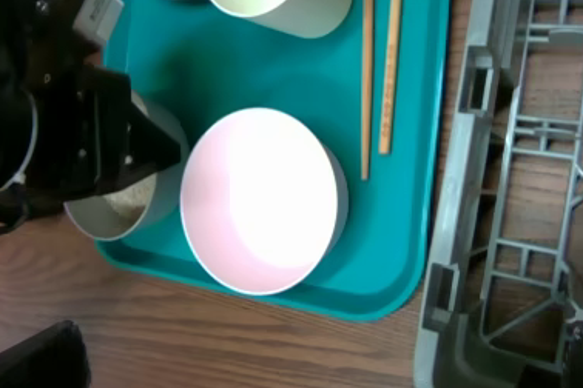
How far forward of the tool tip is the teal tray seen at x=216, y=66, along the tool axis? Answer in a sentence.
Only counting the approach direction, the teal tray seen at x=216, y=66 is forward of the fingertip plane by 326 mm.

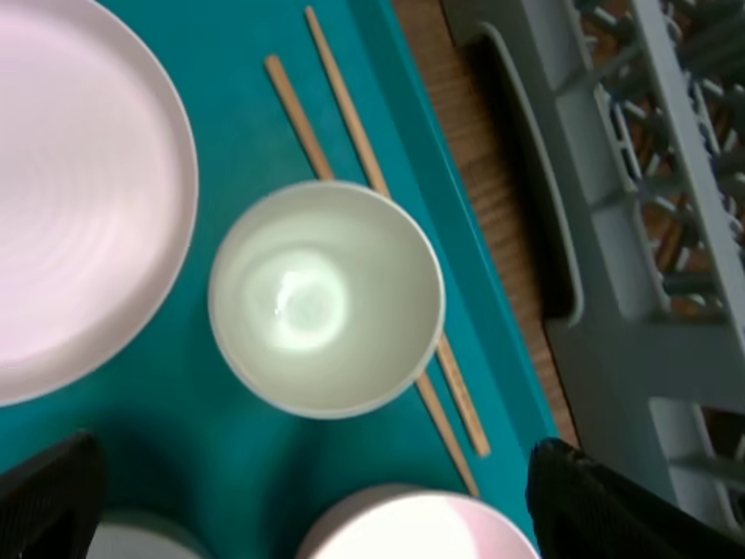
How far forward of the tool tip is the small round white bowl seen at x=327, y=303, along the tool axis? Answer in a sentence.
Only counting the approach direction, the small round white bowl seen at x=327, y=303 is forward of the fingertip plane by 102 mm.

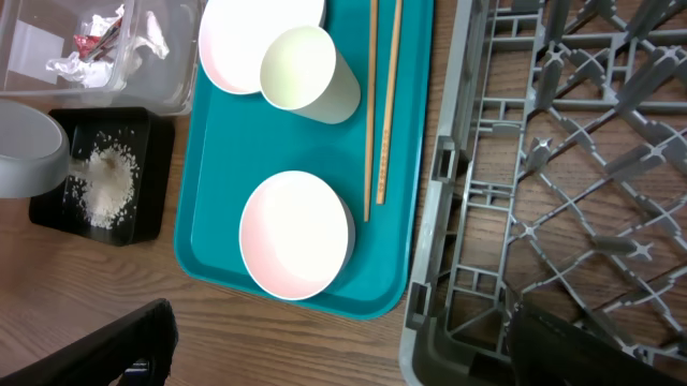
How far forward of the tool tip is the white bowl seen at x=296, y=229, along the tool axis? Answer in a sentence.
Only counting the approach direction, the white bowl seen at x=296, y=229 is forward of the fingertip plane by 244 mm.

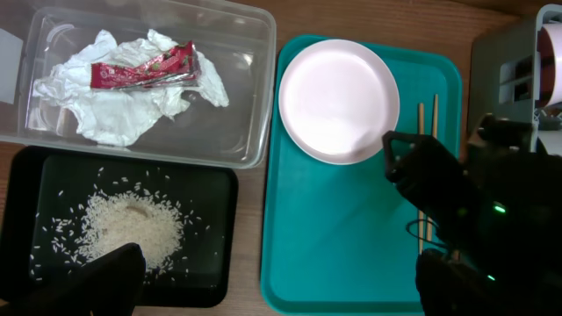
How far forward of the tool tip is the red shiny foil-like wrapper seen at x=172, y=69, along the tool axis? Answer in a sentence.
Only counting the approach direction, the red shiny foil-like wrapper seen at x=172, y=69 is forward of the fingertip plane by 304 mm.

